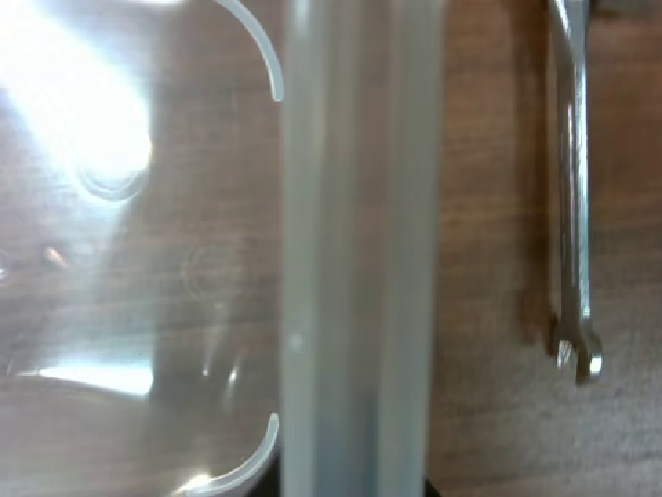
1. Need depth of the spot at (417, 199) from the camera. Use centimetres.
13.8
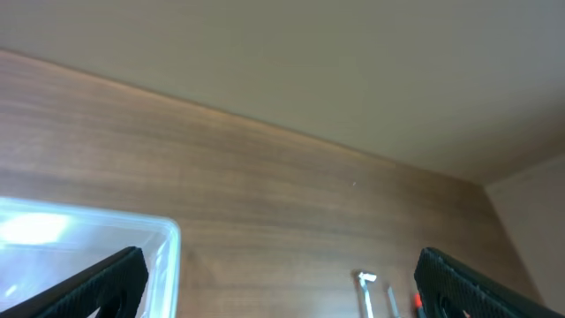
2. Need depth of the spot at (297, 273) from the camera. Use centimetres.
47.0
